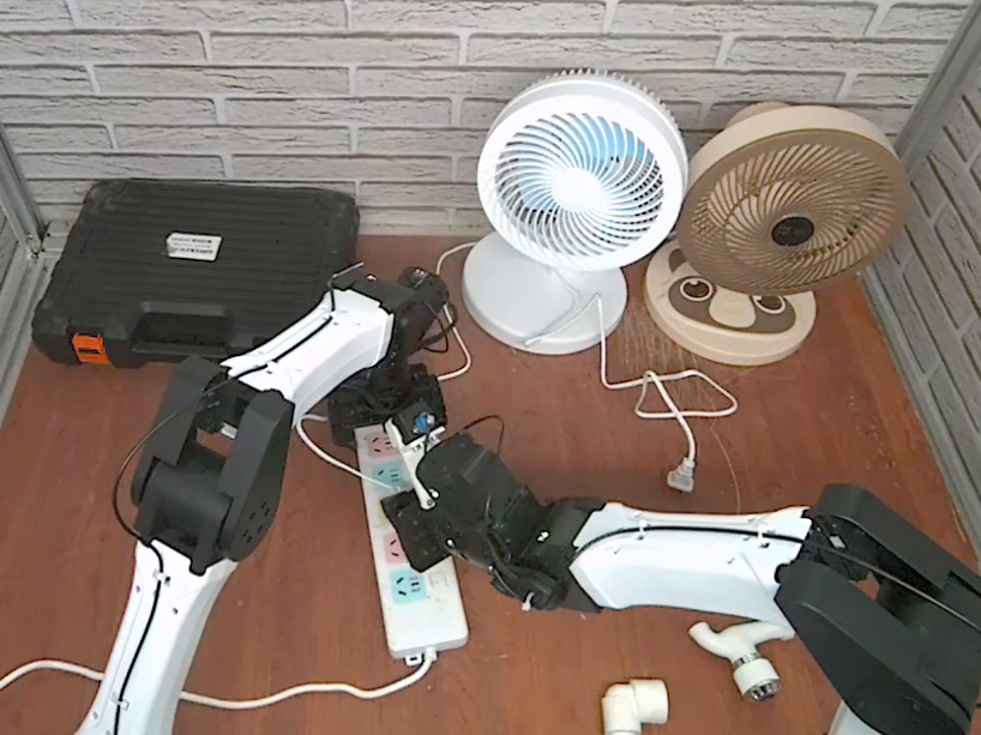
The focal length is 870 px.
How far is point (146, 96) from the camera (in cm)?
109.9
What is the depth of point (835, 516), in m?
0.508
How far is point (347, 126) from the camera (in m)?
1.136
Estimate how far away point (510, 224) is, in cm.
97.8
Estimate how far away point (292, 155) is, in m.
1.174
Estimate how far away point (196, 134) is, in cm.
114.9
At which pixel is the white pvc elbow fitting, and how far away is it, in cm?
(629, 706), 80.8 cm
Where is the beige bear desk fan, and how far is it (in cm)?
(786, 204), 91.8 cm
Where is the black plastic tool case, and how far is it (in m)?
(146, 273), 1.099 m
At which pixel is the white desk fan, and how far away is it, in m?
(583, 174), 0.904 m
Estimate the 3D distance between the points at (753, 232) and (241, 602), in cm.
67.3
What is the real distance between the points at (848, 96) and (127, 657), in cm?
103.1
